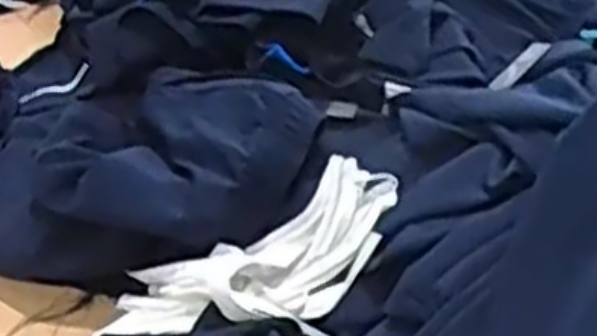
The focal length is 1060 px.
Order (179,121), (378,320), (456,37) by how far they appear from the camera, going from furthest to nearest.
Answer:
(456,37), (179,121), (378,320)

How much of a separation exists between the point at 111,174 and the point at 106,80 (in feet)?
0.857

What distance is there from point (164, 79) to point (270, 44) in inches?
4.34

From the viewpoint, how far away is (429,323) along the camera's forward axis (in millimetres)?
764

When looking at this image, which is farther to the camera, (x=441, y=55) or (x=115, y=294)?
(x=441, y=55)

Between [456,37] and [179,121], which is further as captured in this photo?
[456,37]

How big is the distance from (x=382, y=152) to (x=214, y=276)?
0.625ft

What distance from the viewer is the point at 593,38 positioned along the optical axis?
3.041 ft

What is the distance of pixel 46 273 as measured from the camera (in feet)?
2.879

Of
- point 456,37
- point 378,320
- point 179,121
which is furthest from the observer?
point 456,37

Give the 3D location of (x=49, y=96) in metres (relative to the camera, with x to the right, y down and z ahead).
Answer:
(-0.272, -0.079, 1.140)

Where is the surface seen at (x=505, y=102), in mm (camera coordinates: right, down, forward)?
(167, -53, 881)

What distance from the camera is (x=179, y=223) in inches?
34.47

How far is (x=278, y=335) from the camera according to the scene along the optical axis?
0.803m

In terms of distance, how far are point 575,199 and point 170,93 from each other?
0.404m

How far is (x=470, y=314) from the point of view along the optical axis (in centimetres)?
75.1

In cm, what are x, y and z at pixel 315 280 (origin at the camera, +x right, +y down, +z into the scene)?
(1.4, 9.4, 88.7)

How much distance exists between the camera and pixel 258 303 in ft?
2.731

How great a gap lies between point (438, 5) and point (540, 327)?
18.78 inches

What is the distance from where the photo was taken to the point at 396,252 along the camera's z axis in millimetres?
819

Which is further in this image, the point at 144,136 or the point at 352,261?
the point at 144,136

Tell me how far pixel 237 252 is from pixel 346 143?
0.151 meters

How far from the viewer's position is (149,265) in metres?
0.891
